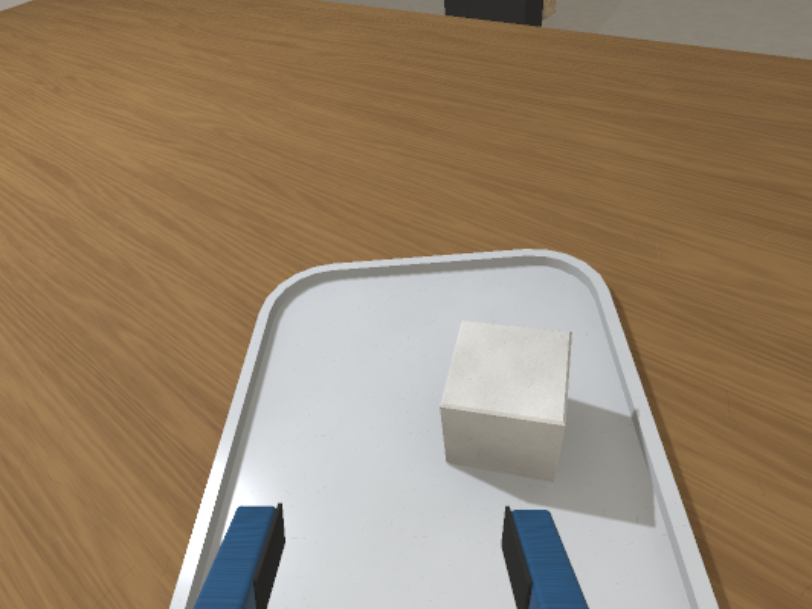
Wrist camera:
How far is the block at (507, 399) laterally from where the fingertips are, in millimeters? Leave out the unit. Use signs: + is right. Answer: +45
Compute the distance from the fingertips to the spot at pixel (483, 122). I need it in millimeters. Leave out the unit. Answer: 409
How far would my fingertips travel in a straight line to get to the tray at (431, 525), in millimeters? Leave out the unit. Answer: 68
Tell me whether the jaws would still fall short of the block at (507, 399) once pushed 80 mm along their axis. Yes or no? Answer: No.
Distance the end effector must still advance to draw level with the spot at pixel (20, 544), in millimeters? Leave out the unit. Answer: 63
What is the spot at pixel (635, 293)'s position relative to the fingertips, in the tool frame, in millimeters? Leave out the unit. Use signs: + is right and up and forward. Answer: [+143, +29, +164]
Quick one: in the hand's frame, is the block at (507, 399) up or down from the tool line, and how far, in millimeters? Leave out the unit. Count up as positive. Answer: +18
